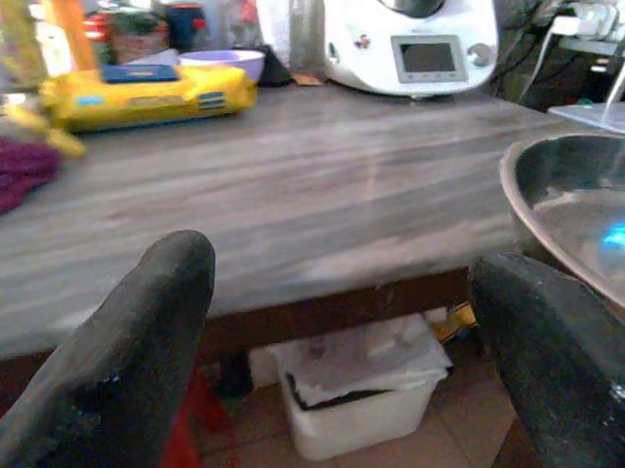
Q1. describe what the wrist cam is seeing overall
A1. A grey streaky countertop fills the middle of the view, with two dark gripper fingers in the foreground. Various items sit on the counter, including a yellow object, a white appliance and a metal bowl at the right edge. Below the counter there's a tiled floor with a lined container on it.

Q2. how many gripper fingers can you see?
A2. Two gripper fingers are visible.

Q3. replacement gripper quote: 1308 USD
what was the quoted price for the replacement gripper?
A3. 1308 USD

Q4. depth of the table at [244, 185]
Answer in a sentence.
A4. It's roughly 14.1 inches from the lens.

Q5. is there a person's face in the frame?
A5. No, no face in view.

